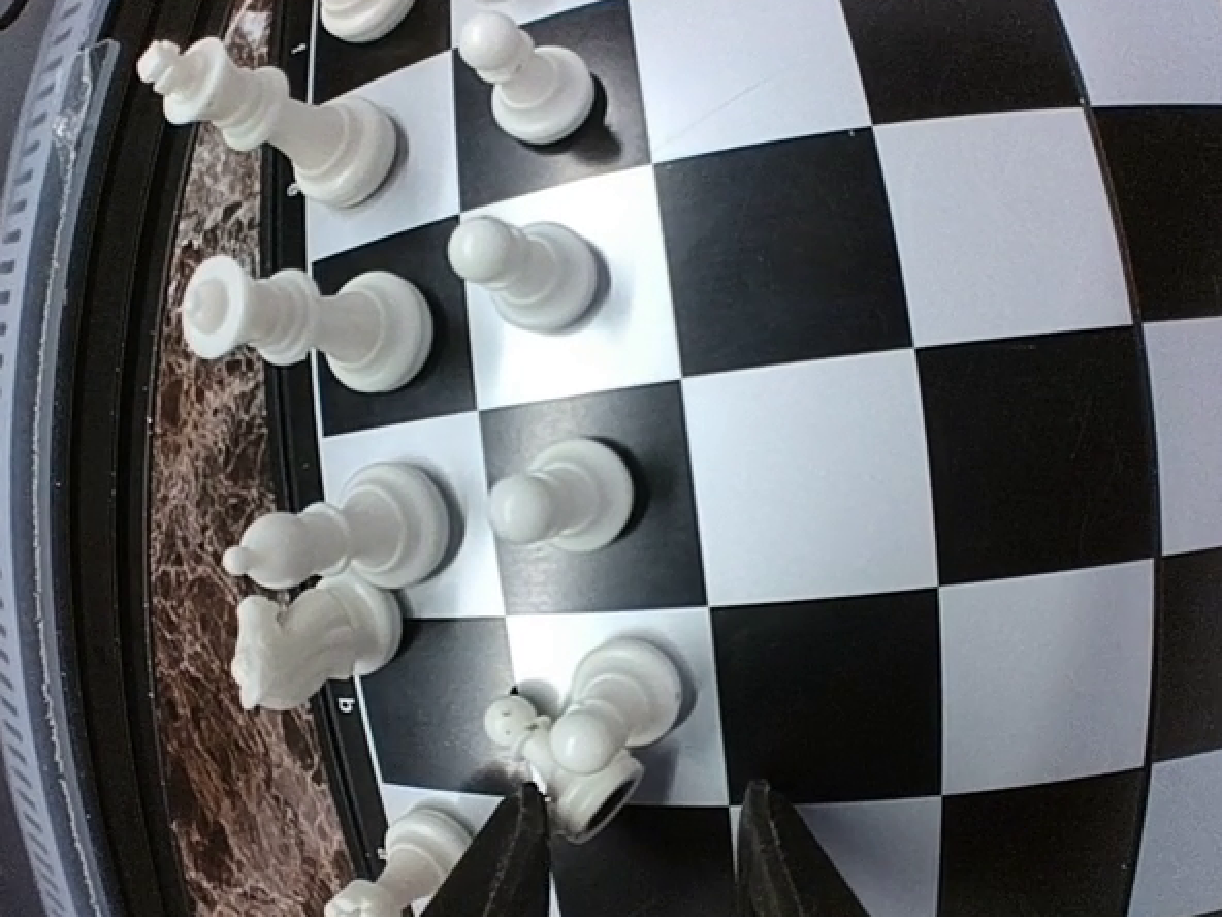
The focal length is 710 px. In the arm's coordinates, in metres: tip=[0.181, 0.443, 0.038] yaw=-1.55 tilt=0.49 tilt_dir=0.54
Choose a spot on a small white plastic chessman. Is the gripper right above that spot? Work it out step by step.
Small white plastic chessman: pixel (341, 143)
Spot straight below the gripper: (654, 805)
Error right in the image: about -0.047 m
Error up in the image: about 0.104 m
Image right, in the arm's axes = (cos(yaw), sin(yaw)) = (cos(-1.55), sin(-1.55)) = (0.021, -1.000)
Image up, in the arm's axes = (-sin(yaw), cos(yaw)) = (1.000, 0.021)
Move = error right * image right + error up * image up = -0.047 * (0.021, -1.000) + 0.104 * (1.000, 0.021) = (0.103, 0.049) m
Target = tip + move = (0.181, 0.443) + (0.103, 0.049) = (0.284, 0.492) m
Distance to move = sqrt(0.103^2 + 0.049^2) = 0.114 m
Lined up (within 0.02 m)? 0.114 >= 0.02, so no
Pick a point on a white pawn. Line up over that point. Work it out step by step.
White pawn: pixel (543, 93)
Spot straight below the gripper: (654, 805)
Error right in the image: about -0.013 m
Error up in the image: about 0.104 m
Image right, in the arm's axes = (cos(yaw), sin(yaw)) = (cos(-1.55), sin(-1.55)) = (0.021, -1.000)
Image up, in the arm's axes = (-sin(yaw), cos(yaw)) = (1.000, 0.021)
Move = error right * image right + error up * image up = -0.013 * (0.021, -1.000) + 0.104 * (1.000, 0.021) = (0.104, 0.015) m
Target = tip + move = (0.181, 0.443) + (0.104, 0.015) = (0.285, 0.458) m
Distance to move = sqrt(0.104^2 + 0.015^2) = 0.105 m
Lined up to begin with (within 0.02 m)? 0.105 >= 0.02, so no
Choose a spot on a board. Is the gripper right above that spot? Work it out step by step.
Board: pixel (946, 352)
Spot straight below the gripper: (654, 805)
Error right in the image: about 0.040 m
Error up in the image: about 0.066 m
Image right, in the arm's axes = (cos(yaw), sin(yaw)) = (cos(-1.55), sin(-1.55)) = (0.021, -1.000)
Image up, in the arm's axes = (-sin(yaw), cos(yaw)) = (1.000, 0.021)
Move = error right * image right + error up * image up = 0.040 * (0.021, -1.000) + 0.066 * (1.000, 0.021) = (0.067, -0.039) m
Target = tip + move = (0.181, 0.443) + (0.067, -0.039) = (0.248, 0.404) m
Distance to move = sqrt(0.067^2 + (-0.039)^2) = 0.078 m
Lined up (within 0.02 m)? 0.078 >= 0.02, so no
